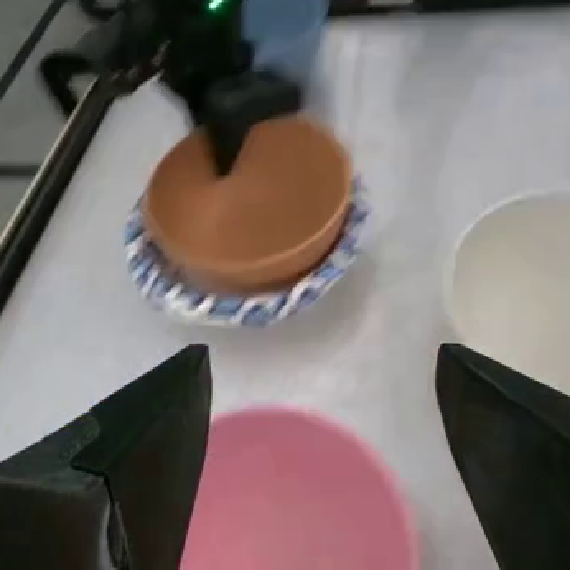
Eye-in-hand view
Determine how far the end effector tips are from the blue-patterned white bowl @ (200,307).
A. 53 centimeters
B. 27 centimeters
=> B
